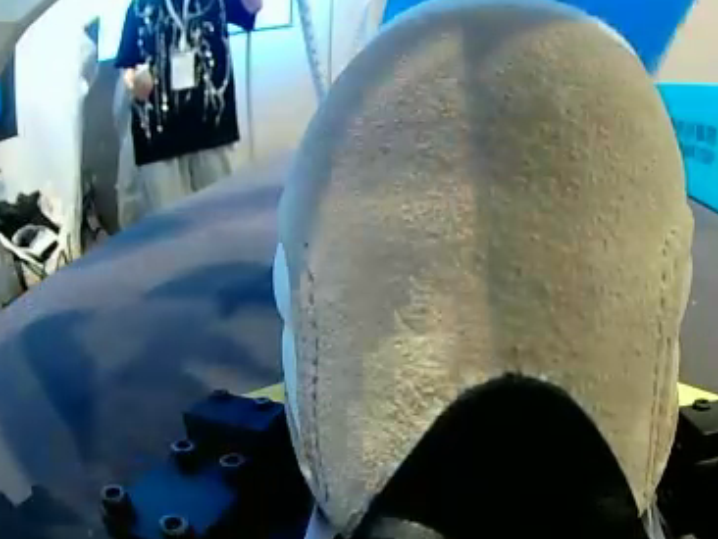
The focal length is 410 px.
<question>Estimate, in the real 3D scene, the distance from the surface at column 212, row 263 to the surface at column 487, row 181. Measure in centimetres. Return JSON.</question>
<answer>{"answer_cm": 28.0}</answer>
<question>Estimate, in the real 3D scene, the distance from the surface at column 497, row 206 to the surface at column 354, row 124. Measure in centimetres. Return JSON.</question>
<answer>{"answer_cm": 2.7}</answer>
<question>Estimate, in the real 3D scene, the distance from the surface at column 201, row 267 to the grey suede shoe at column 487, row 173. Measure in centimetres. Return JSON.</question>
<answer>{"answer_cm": 28.0}</answer>
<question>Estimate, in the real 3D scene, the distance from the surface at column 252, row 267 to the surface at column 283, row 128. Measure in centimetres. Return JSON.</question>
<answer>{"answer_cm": 170.8}</answer>
